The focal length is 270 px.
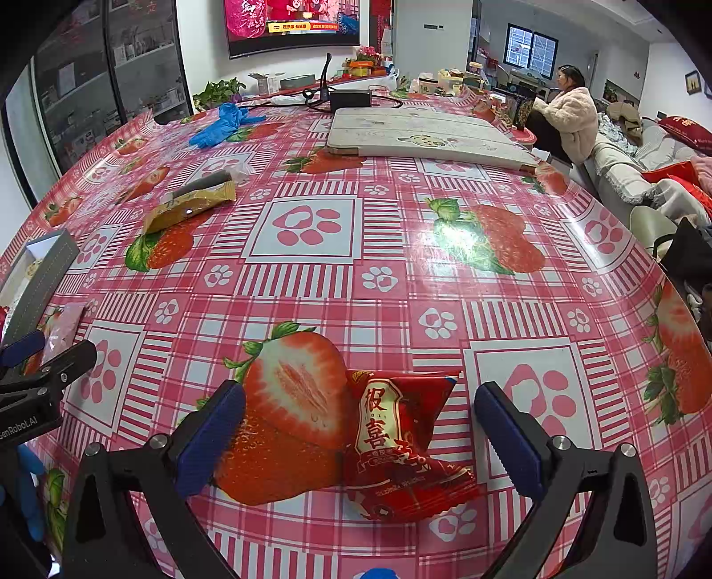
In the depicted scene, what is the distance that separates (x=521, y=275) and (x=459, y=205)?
0.077m

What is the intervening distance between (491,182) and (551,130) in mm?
1727

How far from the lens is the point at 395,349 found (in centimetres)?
12.6

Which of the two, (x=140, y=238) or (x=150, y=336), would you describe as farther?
(x=140, y=238)

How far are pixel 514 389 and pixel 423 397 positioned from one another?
5.6 cm

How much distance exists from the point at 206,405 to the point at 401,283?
11.3 centimetres

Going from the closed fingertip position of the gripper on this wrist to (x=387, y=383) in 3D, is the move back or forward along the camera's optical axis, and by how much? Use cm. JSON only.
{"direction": "back", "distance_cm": 4.0}

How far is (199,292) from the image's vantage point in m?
0.146

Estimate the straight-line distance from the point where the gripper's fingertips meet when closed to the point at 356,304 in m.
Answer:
0.039

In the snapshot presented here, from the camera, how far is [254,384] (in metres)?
0.115

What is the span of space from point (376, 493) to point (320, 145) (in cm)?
31.5

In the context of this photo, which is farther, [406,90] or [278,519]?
[406,90]

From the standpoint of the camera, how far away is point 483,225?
18.2cm

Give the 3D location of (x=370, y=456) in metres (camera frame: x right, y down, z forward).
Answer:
(0.004, 0.047, 0.077)

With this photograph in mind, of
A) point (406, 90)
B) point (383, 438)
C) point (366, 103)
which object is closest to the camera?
point (383, 438)

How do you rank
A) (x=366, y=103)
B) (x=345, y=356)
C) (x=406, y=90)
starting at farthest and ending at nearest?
(x=406, y=90)
(x=366, y=103)
(x=345, y=356)

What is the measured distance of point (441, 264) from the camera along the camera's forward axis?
15.8cm

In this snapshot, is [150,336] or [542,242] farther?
[542,242]

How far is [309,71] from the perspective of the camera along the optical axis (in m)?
1.925

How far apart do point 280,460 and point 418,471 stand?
0.057 meters

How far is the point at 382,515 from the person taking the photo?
0.075 meters

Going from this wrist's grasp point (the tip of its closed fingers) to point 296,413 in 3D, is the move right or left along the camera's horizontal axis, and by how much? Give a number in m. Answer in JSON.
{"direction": "left", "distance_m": 0.027}

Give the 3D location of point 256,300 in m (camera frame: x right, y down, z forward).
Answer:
(-0.056, -0.002, 0.142)

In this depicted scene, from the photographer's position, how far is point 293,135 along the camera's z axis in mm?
297

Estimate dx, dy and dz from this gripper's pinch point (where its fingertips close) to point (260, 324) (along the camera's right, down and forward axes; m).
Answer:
(-0.051, -0.027, 0.005)

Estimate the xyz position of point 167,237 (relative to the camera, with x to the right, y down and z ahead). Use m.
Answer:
(-0.158, -0.056, 0.181)

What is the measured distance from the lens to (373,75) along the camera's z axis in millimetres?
2437
